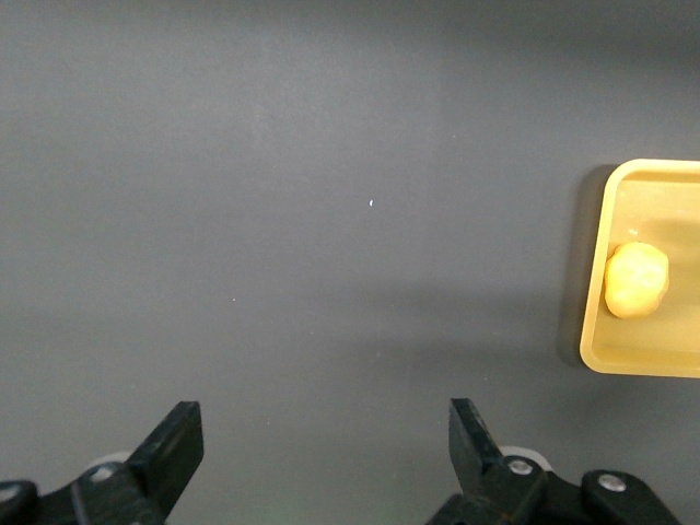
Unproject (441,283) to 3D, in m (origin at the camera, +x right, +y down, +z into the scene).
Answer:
(0.113, 0.021, 0.545)

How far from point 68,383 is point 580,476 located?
0.733 metres

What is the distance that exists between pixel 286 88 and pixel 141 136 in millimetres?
189

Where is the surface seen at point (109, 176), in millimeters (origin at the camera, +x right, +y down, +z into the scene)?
(-307, -114, 531)

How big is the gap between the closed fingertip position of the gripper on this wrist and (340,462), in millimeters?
487

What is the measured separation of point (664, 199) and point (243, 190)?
1.700 feet

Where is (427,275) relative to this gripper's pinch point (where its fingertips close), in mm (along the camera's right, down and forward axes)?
(105, -52, 379)

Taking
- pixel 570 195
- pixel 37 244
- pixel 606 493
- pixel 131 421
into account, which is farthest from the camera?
pixel 131 421

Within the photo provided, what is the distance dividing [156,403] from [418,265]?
41.1cm

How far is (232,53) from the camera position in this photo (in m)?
0.498

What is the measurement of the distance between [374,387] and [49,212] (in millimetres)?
483

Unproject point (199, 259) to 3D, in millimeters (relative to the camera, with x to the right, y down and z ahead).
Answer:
(-199, -10, 549)

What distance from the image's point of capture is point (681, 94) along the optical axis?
1.609 ft

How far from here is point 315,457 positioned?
601mm

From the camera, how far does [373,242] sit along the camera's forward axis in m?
0.537

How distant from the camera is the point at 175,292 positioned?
1.833 ft

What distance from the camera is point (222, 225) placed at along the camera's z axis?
539 mm

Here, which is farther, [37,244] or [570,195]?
[37,244]

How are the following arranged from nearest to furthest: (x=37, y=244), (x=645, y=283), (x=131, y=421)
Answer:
1. (x=645, y=283)
2. (x=37, y=244)
3. (x=131, y=421)

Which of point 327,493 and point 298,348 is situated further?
point 327,493

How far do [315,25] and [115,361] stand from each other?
50.8 cm

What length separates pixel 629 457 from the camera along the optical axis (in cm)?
58.6

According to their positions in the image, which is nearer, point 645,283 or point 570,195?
point 645,283

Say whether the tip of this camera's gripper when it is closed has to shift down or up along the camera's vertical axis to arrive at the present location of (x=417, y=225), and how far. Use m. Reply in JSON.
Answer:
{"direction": "up", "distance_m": 0.114}

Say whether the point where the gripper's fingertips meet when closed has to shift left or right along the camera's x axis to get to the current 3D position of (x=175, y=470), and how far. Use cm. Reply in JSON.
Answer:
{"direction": "left", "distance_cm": 4.4}

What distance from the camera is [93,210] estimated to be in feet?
1.772

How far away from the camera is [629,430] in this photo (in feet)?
1.894
